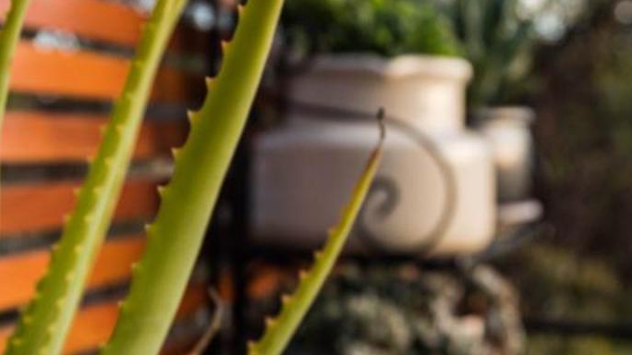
Quick check: width of the white ceramic planter at pixel (407, 169)?
Options: 2 feet | 3 feet | 6 feet | 1 foot

1 foot

